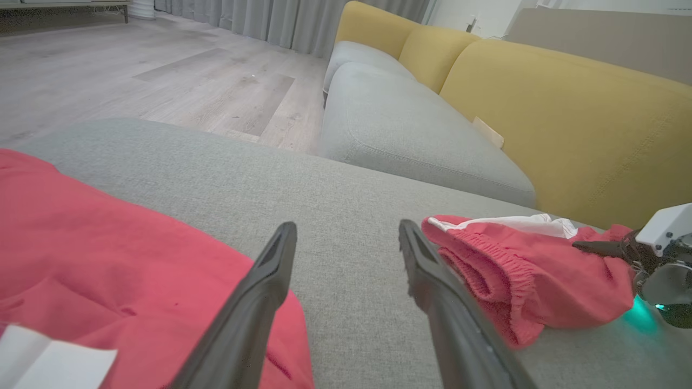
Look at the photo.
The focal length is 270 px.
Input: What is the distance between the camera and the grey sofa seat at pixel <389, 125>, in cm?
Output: Maybe 65.3 cm.
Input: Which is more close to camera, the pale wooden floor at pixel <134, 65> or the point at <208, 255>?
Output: The point at <208, 255> is closer to the camera.
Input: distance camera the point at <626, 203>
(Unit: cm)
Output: 60.0 cm, roughly.
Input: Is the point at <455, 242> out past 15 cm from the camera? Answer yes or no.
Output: Yes.
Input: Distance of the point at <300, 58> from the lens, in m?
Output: Its depth is about 2.951 m.
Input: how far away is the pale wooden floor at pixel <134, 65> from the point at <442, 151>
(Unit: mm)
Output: Around 1745 mm, point to point.
